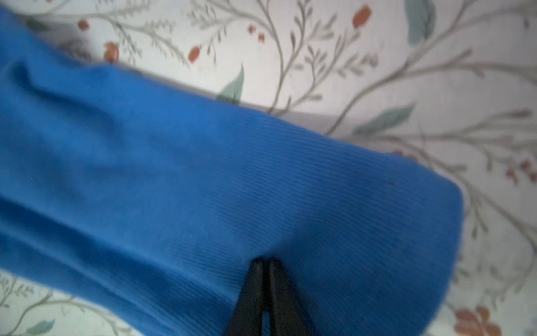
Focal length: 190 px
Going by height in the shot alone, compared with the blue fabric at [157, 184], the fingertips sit lower.
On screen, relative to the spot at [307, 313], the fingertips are higher.
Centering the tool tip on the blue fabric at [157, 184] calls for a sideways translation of 5.7 cm to the left.
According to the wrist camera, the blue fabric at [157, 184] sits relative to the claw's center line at 3.3 cm up.
